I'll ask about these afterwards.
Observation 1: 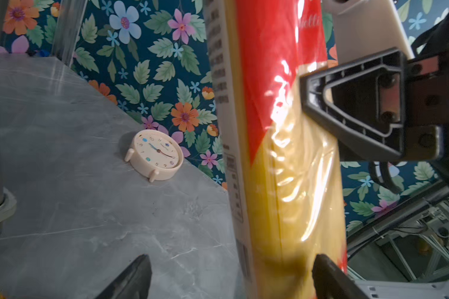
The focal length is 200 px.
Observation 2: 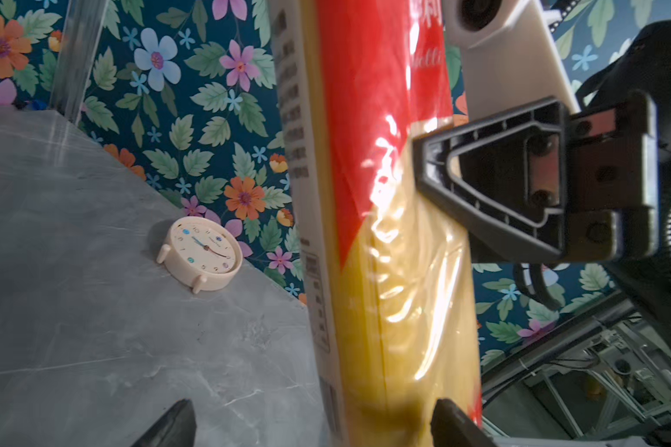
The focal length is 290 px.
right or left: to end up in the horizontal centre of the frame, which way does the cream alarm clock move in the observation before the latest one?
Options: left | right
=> right
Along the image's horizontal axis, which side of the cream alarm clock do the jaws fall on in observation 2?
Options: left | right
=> right
